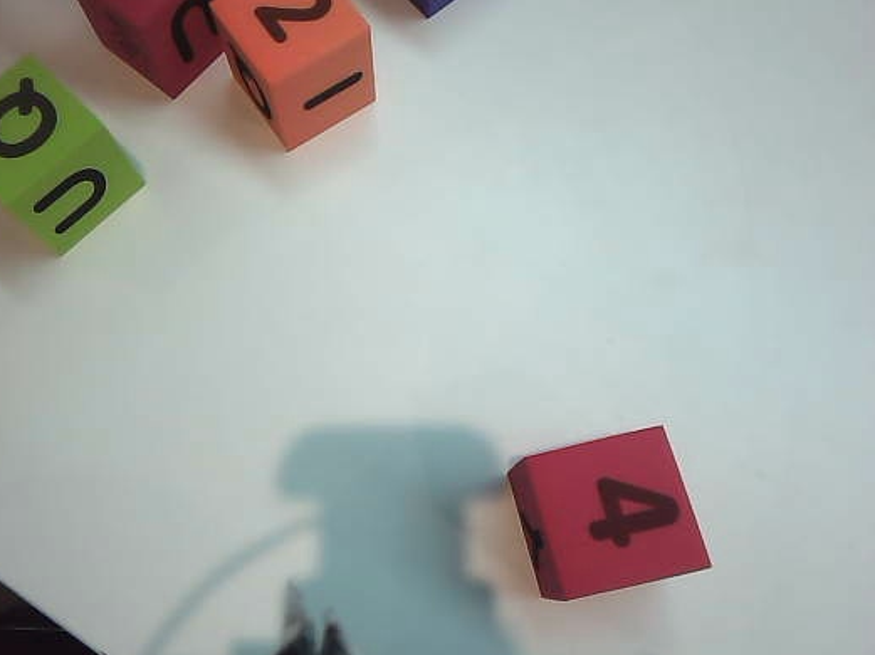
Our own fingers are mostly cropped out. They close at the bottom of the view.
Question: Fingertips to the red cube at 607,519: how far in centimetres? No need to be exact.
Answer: around 19 cm

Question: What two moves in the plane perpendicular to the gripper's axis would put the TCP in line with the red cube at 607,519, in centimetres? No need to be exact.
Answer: right 8 cm, down 11 cm

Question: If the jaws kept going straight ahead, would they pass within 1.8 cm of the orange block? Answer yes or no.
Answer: no

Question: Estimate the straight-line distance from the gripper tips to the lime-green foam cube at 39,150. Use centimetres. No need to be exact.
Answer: around 27 cm

